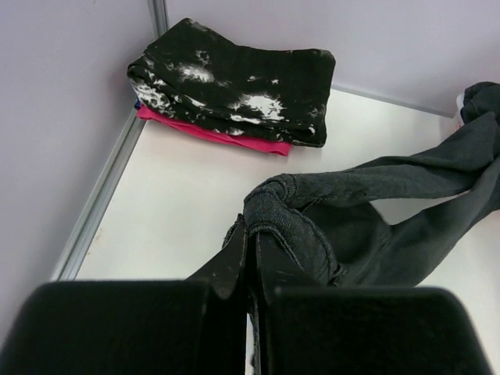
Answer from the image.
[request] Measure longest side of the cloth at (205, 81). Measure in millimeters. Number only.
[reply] 343
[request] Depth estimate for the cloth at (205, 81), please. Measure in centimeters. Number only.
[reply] 58.5
